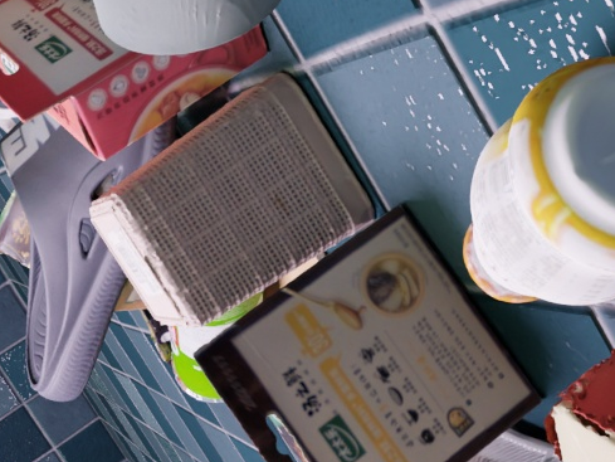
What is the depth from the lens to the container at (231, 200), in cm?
59.5
